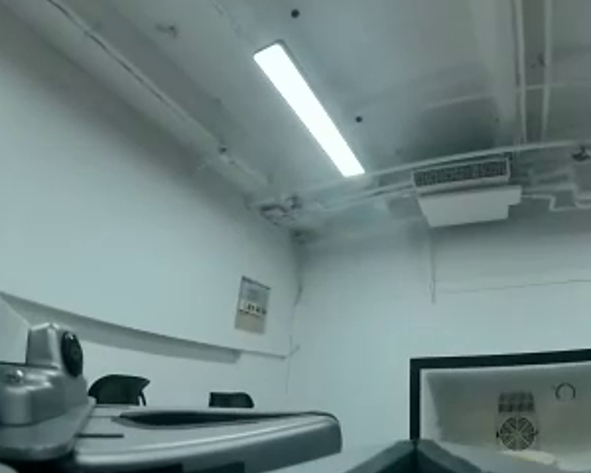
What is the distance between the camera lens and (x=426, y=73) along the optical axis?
6.807 ft

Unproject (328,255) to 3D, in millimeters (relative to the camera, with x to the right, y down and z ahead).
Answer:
(385, 223, 3703)

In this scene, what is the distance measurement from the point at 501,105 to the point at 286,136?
1.89 metres

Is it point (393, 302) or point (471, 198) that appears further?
point (393, 302)

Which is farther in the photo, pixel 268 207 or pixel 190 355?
pixel 268 207

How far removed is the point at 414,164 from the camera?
91.02 inches

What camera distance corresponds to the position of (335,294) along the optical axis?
11.147 feet

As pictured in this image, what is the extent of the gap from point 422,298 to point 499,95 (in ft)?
6.59

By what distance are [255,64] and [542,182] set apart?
2.53m

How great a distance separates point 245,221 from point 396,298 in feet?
5.84

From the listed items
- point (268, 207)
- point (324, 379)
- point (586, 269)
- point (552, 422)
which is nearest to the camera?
point (552, 422)

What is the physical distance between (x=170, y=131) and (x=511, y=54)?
106.43 inches

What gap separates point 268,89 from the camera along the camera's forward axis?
246.7 cm

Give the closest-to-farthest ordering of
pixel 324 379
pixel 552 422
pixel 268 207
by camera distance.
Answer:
pixel 552 422 < pixel 324 379 < pixel 268 207

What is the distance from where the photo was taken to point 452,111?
2277mm

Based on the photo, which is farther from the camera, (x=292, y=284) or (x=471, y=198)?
(x=292, y=284)

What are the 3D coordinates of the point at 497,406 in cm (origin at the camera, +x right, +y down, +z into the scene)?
(42.6, 37.9, 48.1)

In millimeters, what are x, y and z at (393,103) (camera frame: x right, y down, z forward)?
(740, -1147, 2401)

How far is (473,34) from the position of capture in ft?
5.53

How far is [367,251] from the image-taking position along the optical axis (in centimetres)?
339.6

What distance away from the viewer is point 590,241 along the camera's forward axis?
6.287 feet

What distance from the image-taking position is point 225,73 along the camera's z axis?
2405 mm

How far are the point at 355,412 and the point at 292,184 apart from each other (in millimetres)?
2439
